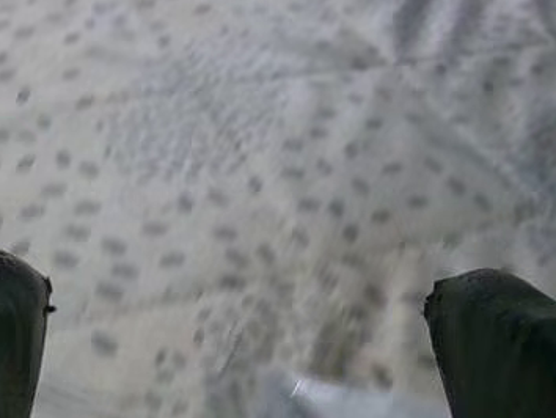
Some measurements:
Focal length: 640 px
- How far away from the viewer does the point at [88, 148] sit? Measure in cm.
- 22.1cm
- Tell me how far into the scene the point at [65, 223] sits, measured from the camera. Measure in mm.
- 193mm
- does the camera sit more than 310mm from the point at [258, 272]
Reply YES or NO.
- NO
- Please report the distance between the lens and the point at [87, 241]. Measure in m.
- 0.190m
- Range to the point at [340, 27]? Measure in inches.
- 12.5in
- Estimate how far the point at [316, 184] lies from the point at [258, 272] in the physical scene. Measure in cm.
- 4.9cm
